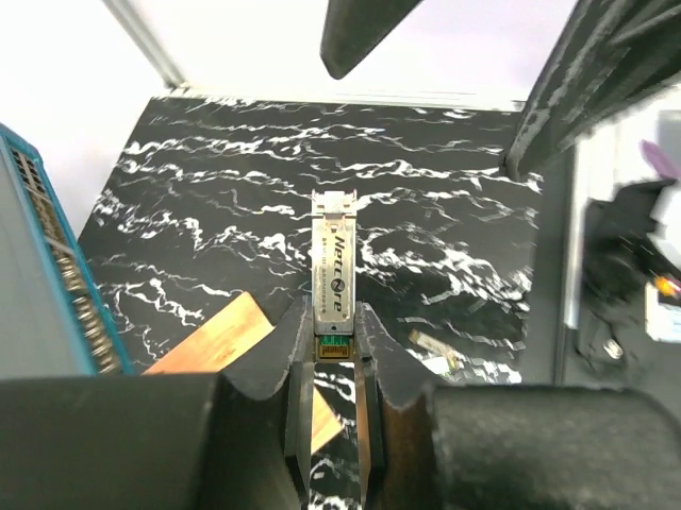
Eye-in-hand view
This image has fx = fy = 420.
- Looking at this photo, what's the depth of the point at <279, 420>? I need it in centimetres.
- 7.2 cm or so.
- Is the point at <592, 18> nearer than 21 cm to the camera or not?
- Yes
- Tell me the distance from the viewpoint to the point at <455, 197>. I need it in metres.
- Looks like 0.571 m.
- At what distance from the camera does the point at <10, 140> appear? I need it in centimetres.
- 35.9 cm, roughly.
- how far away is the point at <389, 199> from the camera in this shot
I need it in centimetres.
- Approximately 59.2 cm.
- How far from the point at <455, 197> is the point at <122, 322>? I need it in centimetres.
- Roughly 51.4 cm in a straight line.
